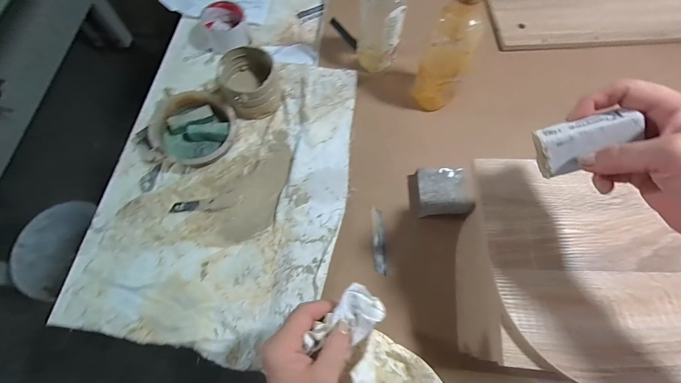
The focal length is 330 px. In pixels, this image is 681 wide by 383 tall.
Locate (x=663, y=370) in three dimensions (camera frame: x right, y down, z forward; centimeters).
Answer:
(28.6, 15.9, 29.3)

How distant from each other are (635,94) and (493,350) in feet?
0.83

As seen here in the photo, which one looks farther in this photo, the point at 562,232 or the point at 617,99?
the point at 562,232

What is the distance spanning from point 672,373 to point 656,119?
0.23 metres

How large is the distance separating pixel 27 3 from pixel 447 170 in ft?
5.02

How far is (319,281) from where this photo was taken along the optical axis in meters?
0.45

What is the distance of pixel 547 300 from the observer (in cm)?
31.5

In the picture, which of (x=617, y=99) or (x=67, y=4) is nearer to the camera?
(x=617, y=99)

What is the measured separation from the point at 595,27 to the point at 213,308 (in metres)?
0.82

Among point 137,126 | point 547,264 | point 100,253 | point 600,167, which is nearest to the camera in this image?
point 600,167

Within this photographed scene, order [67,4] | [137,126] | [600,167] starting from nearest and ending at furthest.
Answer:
1. [600,167]
2. [137,126]
3. [67,4]

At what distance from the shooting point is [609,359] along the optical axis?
0.29m

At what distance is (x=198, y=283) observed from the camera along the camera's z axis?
45.5cm

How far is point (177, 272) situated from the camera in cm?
46.2

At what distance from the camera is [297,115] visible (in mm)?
565

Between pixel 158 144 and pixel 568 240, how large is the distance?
0.55 m

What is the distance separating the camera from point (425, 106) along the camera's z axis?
55.4 centimetres

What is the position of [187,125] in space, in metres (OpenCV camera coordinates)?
(-0.244, -0.105, 0.526)

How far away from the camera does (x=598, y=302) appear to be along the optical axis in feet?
1.02

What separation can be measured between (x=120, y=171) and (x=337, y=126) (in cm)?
35.3

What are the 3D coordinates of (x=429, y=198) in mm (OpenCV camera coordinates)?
(128, 9, 474)

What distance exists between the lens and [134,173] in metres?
0.53

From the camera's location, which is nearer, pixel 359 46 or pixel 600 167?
pixel 600 167
